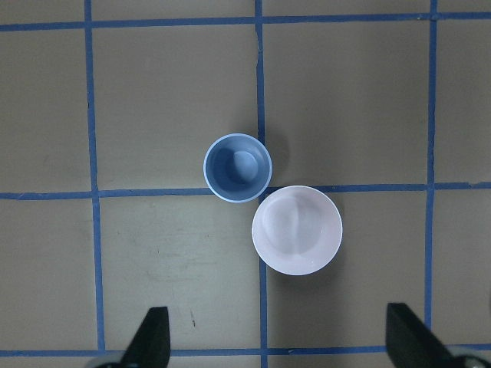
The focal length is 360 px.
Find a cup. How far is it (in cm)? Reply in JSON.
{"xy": [238, 166], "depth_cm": 51.2}
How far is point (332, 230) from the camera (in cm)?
48.6
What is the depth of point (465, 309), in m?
0.527
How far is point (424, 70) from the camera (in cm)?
49.4
